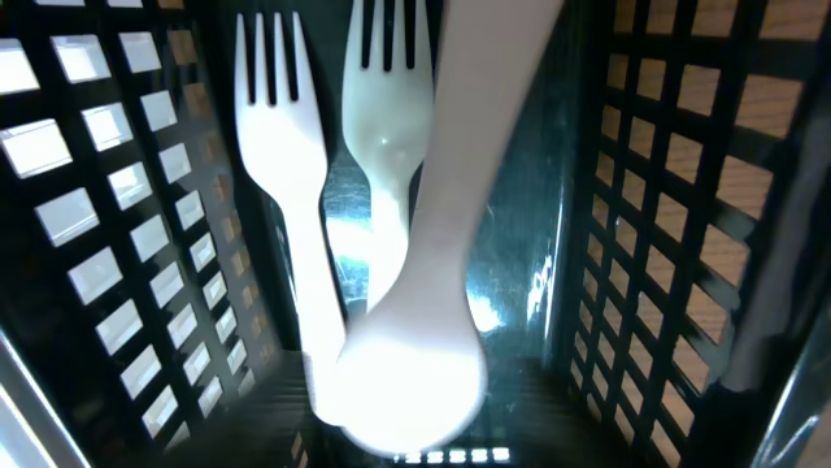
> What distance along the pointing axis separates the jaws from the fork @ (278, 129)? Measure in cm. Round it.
5
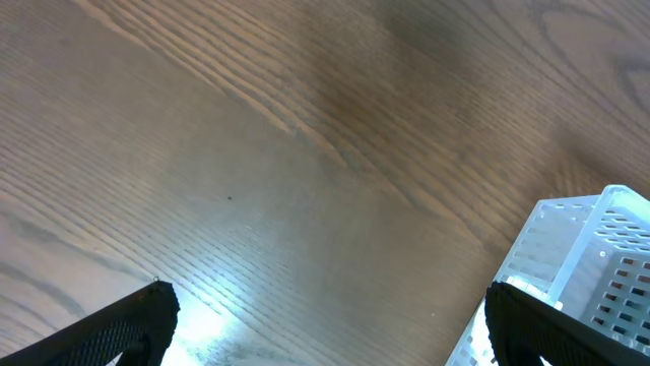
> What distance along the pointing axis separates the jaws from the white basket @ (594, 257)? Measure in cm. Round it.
20
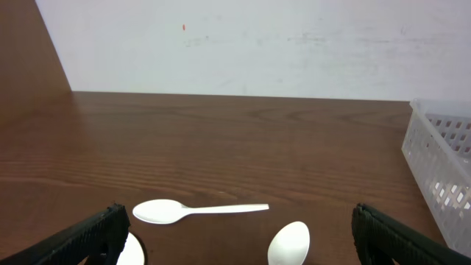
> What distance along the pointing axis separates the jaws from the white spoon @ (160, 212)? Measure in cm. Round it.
15
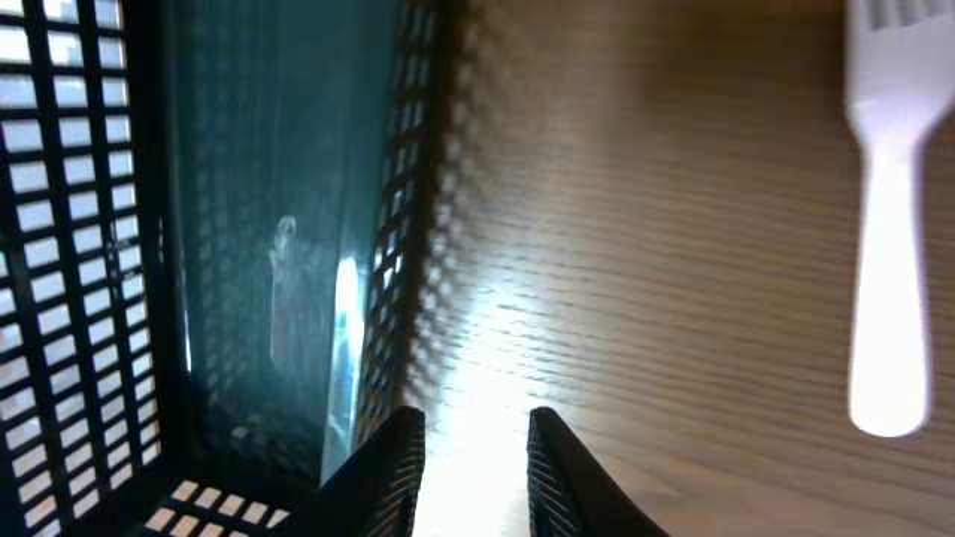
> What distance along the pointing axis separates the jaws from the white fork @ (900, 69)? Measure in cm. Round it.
7
